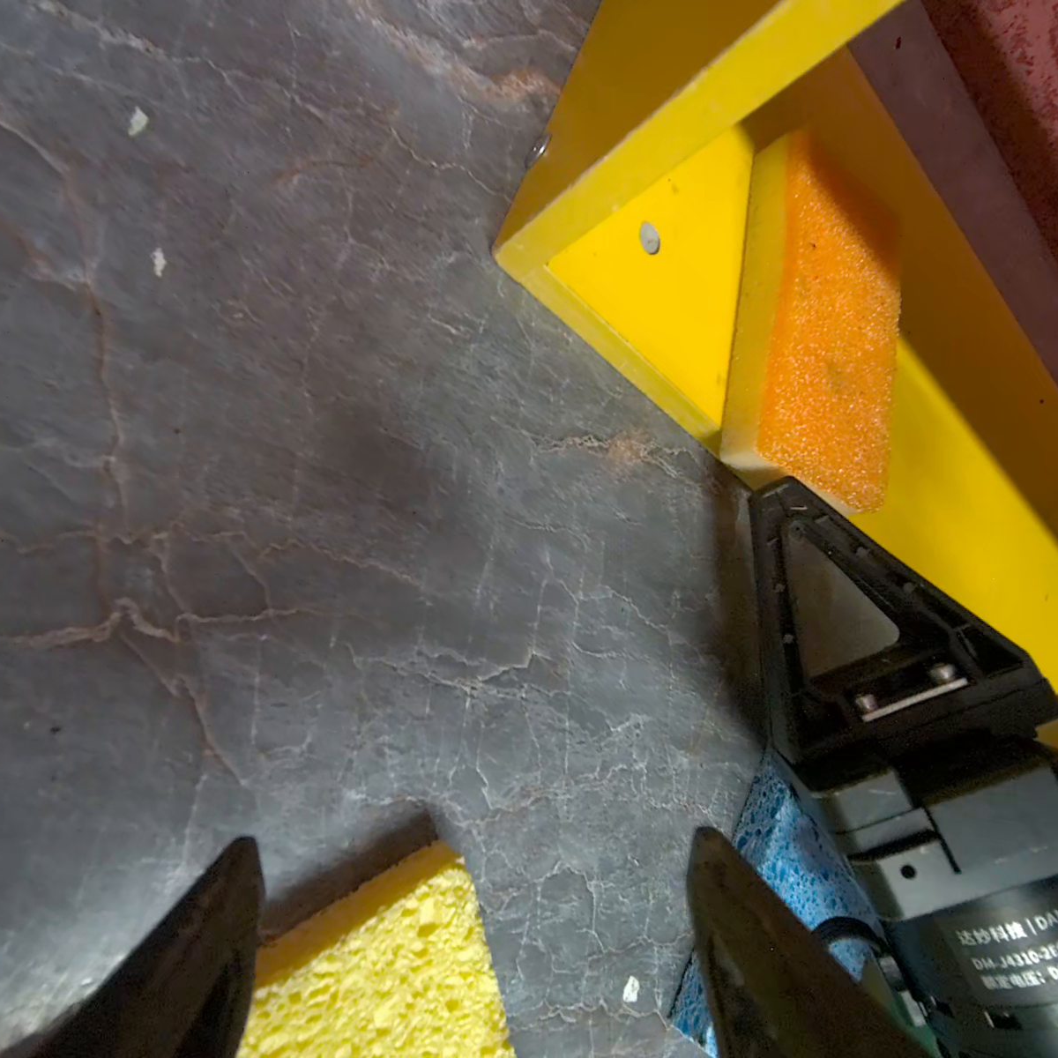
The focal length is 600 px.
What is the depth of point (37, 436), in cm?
11.9
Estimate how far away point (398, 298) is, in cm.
16.2
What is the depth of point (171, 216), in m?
0.135
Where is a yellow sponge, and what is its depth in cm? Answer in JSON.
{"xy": [808, 406], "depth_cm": 20.3}
